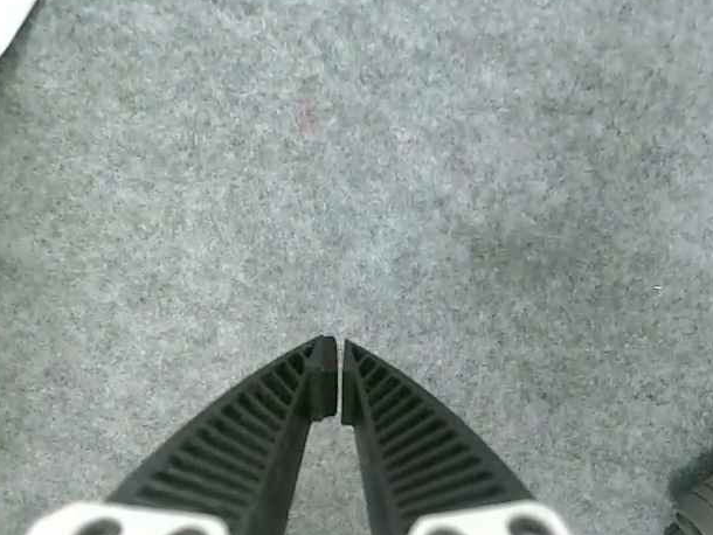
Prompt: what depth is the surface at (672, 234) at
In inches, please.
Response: I'd say 9.6 in.

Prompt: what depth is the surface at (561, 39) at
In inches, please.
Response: I'd say 9.1 in.

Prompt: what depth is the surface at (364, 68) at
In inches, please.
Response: I'd say 8.9 in.

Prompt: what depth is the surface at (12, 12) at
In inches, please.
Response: I'd say 8.4 in.

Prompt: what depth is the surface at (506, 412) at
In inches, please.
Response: I'd say 9.7 in.

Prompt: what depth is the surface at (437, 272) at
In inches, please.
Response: I'd say 9.4 in.

